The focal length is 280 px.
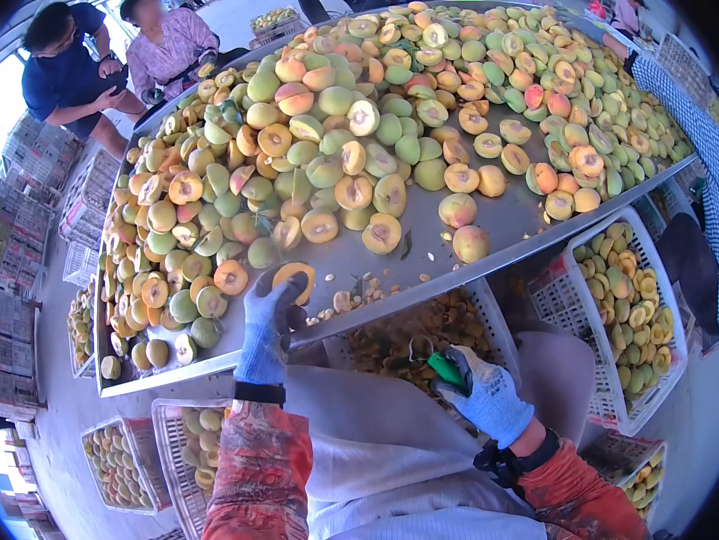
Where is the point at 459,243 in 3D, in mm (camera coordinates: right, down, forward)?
(155, -41, 406)

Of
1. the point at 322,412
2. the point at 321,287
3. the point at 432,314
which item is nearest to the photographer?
the point at 322,412

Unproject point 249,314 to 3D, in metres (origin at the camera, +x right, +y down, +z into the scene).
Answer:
(-0.130, 0.052, 0.307)

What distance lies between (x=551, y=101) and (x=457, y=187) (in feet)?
1.165

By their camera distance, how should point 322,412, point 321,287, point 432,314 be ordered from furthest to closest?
1. point 432,314
2. point 321,287
3. point 322,412

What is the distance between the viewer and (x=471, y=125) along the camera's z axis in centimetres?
47.1

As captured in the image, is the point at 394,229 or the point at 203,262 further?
the point at 203,262

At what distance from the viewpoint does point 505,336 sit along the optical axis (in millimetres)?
487

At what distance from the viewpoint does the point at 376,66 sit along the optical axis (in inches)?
18.48

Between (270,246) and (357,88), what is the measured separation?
1.162ft

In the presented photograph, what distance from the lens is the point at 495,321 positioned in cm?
51.2

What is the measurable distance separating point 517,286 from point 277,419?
0.788m

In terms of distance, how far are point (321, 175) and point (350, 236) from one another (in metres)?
0.114

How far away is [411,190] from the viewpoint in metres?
0.480

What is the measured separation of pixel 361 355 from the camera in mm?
664

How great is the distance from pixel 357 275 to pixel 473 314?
33.8cm

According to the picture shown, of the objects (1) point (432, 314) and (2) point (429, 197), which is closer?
(2) point (429, 197)

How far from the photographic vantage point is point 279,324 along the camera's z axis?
30.4 centimetres

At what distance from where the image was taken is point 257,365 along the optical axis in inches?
11.00

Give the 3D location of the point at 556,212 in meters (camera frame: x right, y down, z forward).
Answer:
(0.357, -0.106, 0.397)

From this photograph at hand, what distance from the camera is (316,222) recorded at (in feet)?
1.458

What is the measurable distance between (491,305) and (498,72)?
0.538m
